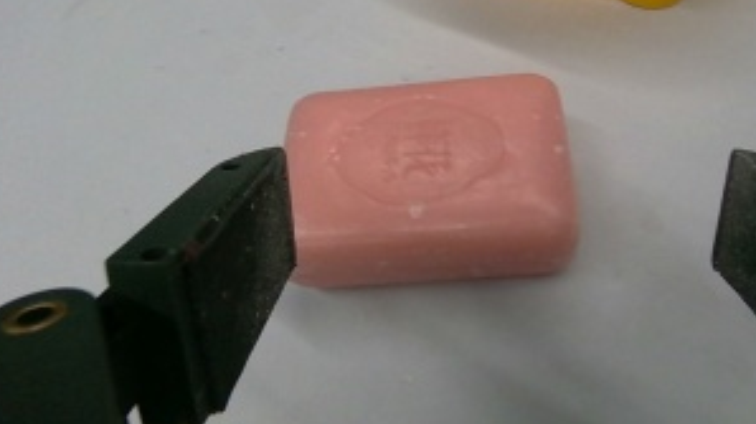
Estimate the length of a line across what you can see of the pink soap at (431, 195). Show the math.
Actual span ~ 5.4 cm
Opposite edges: (424, 82), (437, 280)
Span in pixels = sqrt((437 - 424)**2 + (280 - 82)**2) = 198 px
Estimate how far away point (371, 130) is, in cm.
14.6
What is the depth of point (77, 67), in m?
0.217
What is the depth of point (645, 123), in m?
0.171
